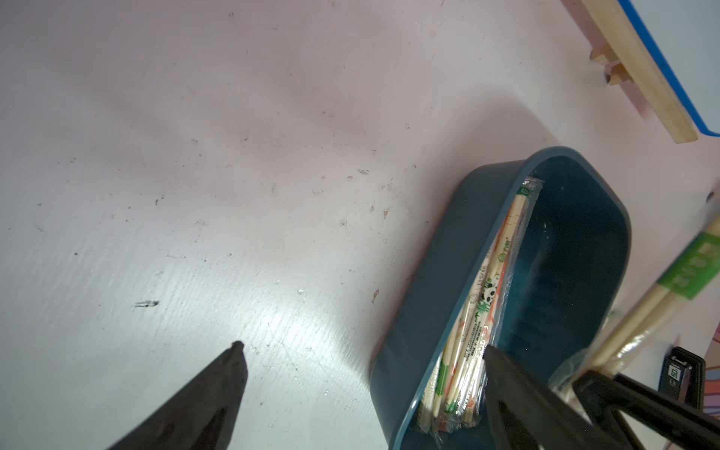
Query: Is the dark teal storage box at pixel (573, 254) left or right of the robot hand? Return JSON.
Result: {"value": "right"}
